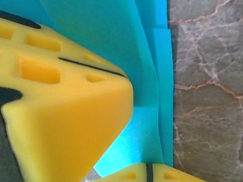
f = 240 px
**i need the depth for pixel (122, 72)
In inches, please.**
About 3.0 inches.

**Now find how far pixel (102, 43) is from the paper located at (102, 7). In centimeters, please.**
My estimate is 1.1 centimeters.

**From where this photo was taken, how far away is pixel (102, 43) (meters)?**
I'd say 0.077 meters.

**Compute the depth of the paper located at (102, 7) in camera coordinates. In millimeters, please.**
The depth is 72 millimeters.

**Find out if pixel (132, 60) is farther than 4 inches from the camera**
no

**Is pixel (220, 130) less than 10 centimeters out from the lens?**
yes

